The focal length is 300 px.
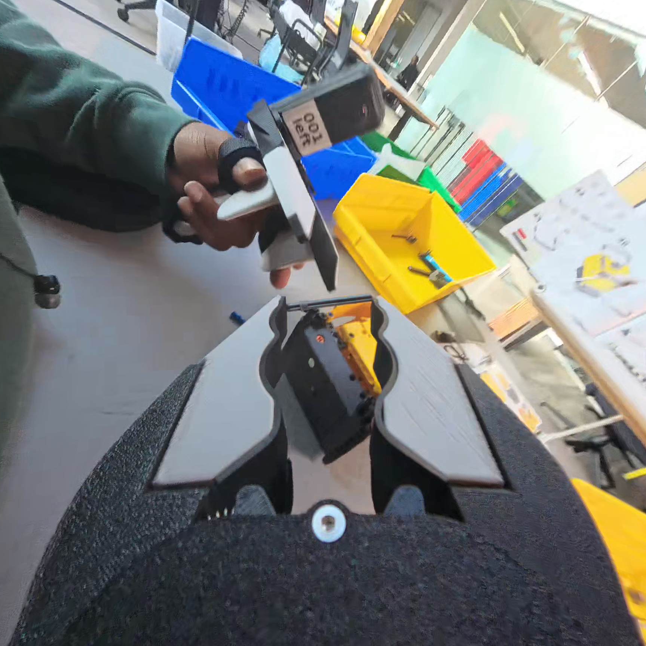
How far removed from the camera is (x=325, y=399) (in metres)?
0.237

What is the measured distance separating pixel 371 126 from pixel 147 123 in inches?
7.23

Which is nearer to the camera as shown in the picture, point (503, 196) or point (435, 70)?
point (503, 196)

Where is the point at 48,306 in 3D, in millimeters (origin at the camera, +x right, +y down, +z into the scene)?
(-181, -11, 207)

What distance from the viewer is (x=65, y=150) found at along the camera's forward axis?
0.872 feet

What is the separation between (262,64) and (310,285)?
2264 millimetres

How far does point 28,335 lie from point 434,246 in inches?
26.17

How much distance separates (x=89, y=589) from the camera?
1.88 inches

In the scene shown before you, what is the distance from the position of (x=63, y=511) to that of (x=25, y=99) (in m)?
0.299

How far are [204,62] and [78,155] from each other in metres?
0.301

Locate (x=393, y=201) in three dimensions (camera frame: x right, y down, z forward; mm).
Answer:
(136, -227, 568)

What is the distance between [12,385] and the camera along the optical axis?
0.575ft

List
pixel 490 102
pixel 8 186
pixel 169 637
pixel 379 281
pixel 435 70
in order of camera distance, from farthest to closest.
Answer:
pixel 435 70
pixel 490 102
pixel 379 281
pixel 8 186
pixel 169 637

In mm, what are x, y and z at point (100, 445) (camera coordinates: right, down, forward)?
(-135, 75, 188)

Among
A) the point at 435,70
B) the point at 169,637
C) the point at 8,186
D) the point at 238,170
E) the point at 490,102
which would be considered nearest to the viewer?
the point at 169,637

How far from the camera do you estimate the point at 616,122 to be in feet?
10.717

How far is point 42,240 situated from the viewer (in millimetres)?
249

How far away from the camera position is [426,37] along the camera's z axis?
5.008m

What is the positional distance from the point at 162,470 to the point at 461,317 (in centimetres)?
64.4

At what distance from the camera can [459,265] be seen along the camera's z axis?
640 millimetres

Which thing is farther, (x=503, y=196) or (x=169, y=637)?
(x=503, y=196)

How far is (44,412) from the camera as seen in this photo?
7.27 inches

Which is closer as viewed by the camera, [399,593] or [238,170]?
[399,593]
